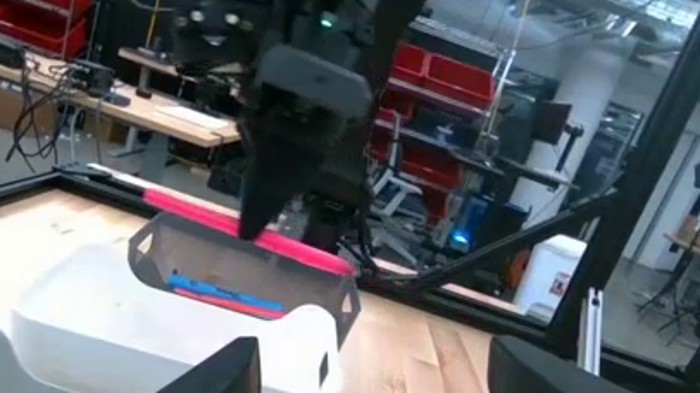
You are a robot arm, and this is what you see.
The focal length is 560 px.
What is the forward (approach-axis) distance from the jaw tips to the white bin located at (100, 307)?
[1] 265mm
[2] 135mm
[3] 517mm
1
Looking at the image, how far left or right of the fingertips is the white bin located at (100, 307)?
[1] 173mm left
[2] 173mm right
1
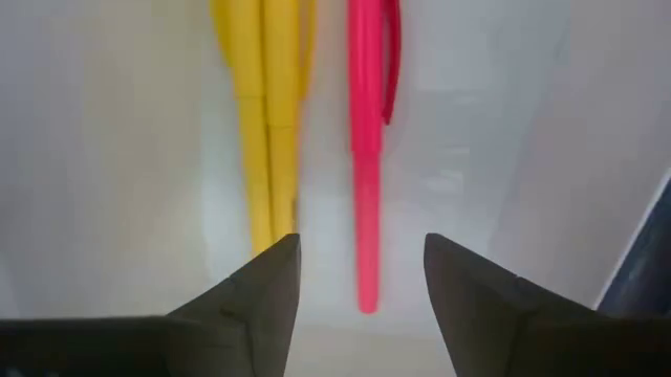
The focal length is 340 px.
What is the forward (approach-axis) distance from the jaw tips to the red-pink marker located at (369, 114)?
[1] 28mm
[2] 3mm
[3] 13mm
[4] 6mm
1
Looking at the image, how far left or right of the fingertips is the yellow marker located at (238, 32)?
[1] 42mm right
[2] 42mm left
2
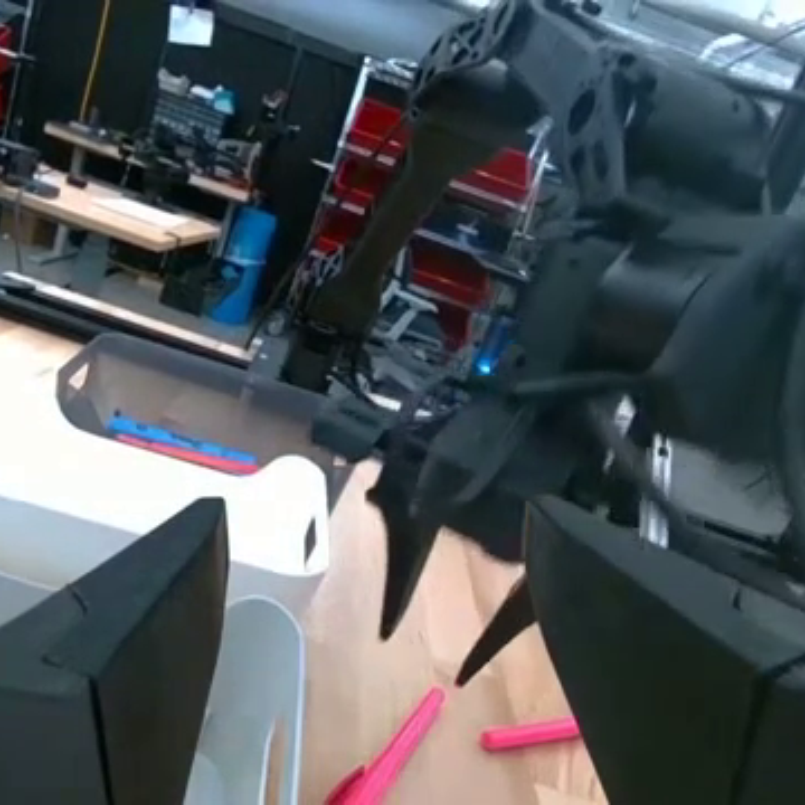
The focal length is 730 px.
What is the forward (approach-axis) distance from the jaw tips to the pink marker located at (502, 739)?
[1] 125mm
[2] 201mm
2
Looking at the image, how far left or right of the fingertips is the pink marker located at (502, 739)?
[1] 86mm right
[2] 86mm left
1
